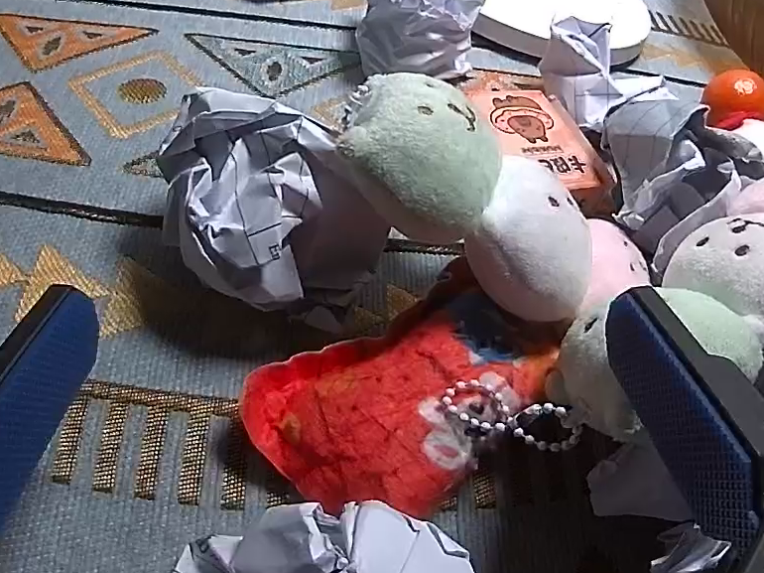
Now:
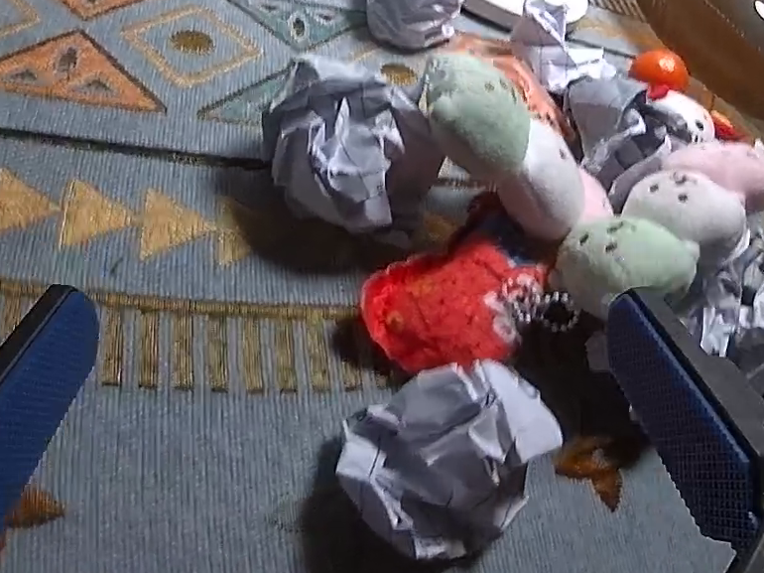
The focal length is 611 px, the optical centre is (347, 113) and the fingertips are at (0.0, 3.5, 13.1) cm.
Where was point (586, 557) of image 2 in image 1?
out of view
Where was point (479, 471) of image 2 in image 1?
out of view
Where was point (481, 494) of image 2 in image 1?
out of view
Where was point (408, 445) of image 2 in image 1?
out of view
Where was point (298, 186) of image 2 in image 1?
[184, 247]
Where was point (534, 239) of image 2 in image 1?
[519, 323]
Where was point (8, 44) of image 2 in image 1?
out of view
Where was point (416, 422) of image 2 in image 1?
[247, 572]
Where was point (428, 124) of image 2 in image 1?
[346, 165]
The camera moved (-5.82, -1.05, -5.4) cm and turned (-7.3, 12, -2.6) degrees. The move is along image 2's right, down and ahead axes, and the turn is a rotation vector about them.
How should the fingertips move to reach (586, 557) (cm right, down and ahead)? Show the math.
Match in image 1: out of view, so can't triangulate
Depth by eye ≈ 15.2 cm
Right of the camera ≈ 8.0 cm
Down from the camera ≈ 14.8 cm
From the fingertips = (right, down, depth) − fingertips = (8.0, 14.8, 15.2) − (0.0, 3.5, 13.1) = (8.0, 11.3, 2.1) cm
Between the fingers? no
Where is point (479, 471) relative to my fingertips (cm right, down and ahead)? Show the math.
Match in image 1: out of view, so can't triangulate
Depth by eye ≈ 13.2 cm
Right of the camera ≈ 3.3 cm
Down from the camera ≈ 9.0 cm
From the fingertips = (right, down, depth) − fingertips = (3.3, 9.0, 13.2) − (0.0, 3.5, 13.1) = (3.3, 5.5, 0.1) cm
Between the fingers? no
